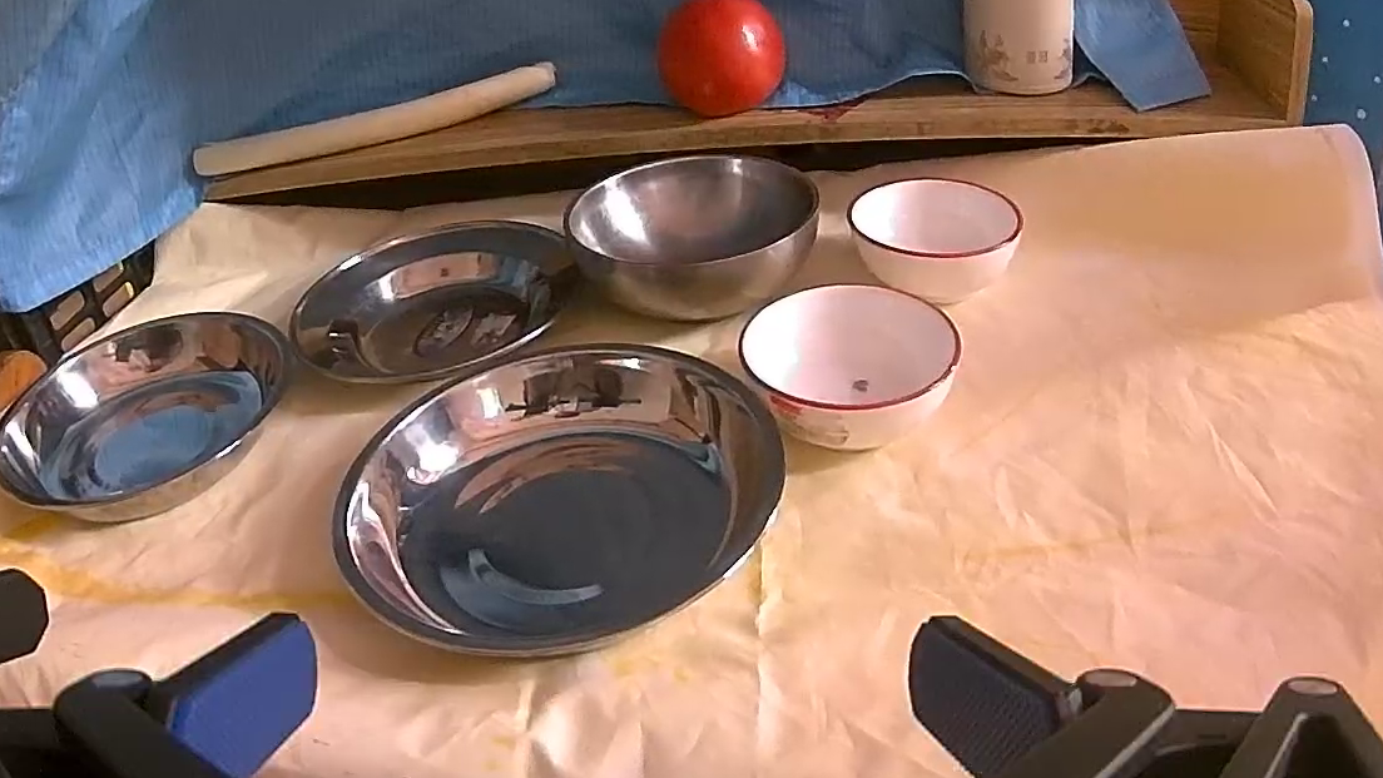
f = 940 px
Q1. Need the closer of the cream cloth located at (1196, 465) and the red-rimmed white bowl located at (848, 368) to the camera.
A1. The cream cloth sits closer.

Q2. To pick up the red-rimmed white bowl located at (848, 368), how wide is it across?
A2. I'd put it at 8.8 cm.

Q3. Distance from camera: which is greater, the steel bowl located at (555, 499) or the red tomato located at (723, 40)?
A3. That's the red tomato.

